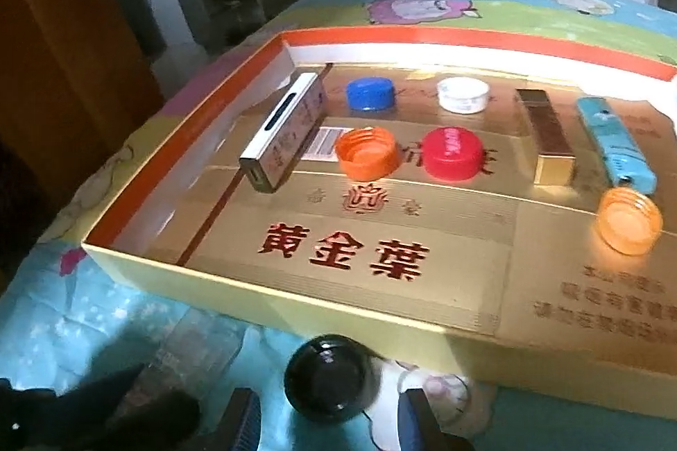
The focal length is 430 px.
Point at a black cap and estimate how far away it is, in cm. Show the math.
Pixel: (330, 375)
Edges: (284, 378), (374, 378)
Span in pixels = 374 - 284 = 90 px
Actual span ≈ 3.0 cm
Distance = focal length · actual span / span in pixels = 430 · 3.0 / 90 = 14.3 cm
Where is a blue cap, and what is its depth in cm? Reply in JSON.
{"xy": [372, 93], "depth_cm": 23.5}
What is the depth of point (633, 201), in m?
0.150
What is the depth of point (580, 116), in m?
0.206
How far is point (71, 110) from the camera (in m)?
0.261
